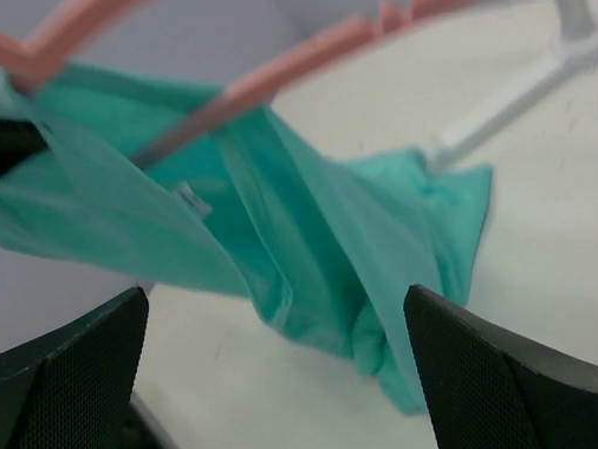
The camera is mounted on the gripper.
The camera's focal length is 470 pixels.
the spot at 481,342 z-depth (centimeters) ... 10.1
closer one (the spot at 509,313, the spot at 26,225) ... spot at 26,225
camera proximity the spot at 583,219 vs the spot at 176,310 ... spot at 583,219
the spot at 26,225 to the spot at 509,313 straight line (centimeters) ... 38.2
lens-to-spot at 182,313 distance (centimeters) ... 71.0
